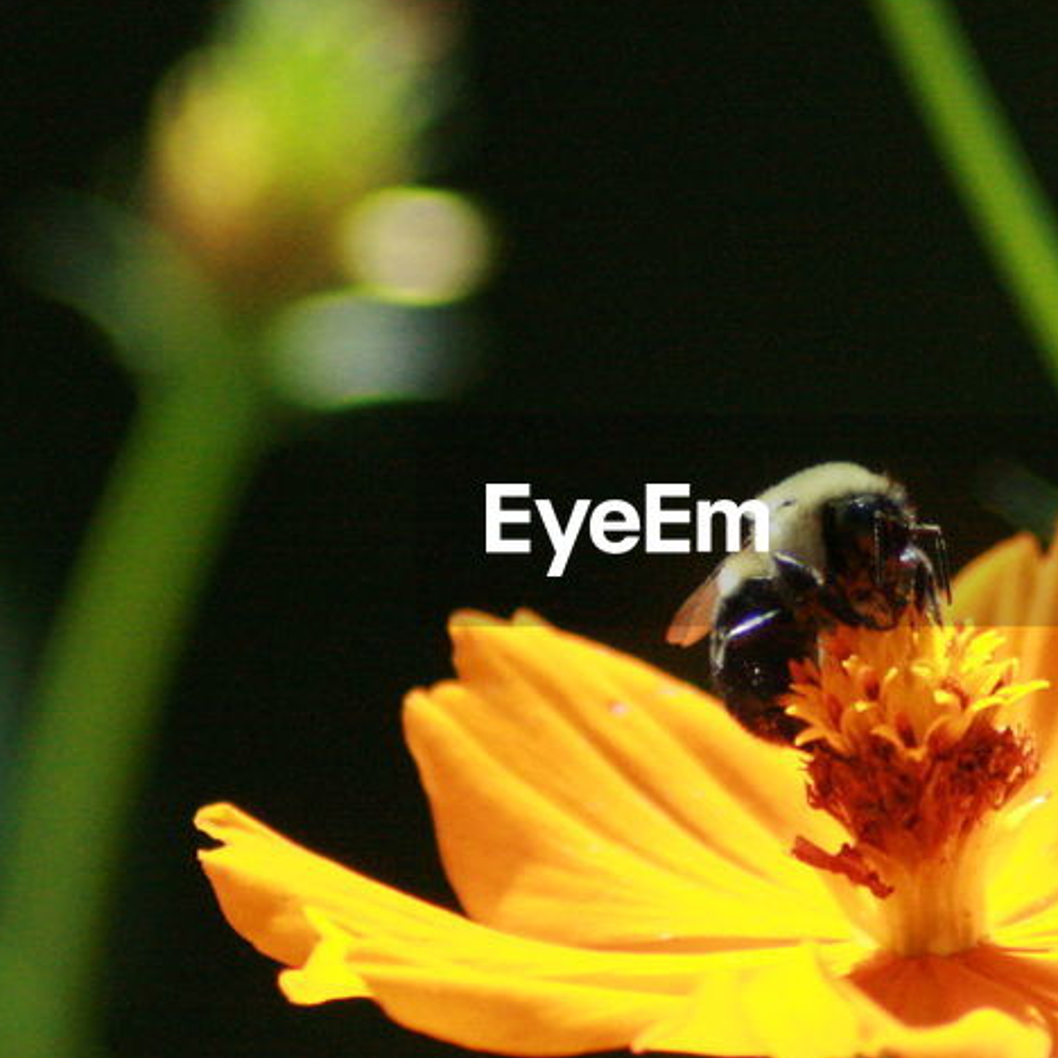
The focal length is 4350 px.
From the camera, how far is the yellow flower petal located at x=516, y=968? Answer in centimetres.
14 cm
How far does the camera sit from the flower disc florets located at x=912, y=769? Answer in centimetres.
16 cm
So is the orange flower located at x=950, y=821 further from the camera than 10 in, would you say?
nope
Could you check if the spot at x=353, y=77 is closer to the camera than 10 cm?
nope
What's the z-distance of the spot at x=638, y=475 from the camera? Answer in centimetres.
18 cm
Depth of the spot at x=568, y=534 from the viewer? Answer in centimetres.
17 cm
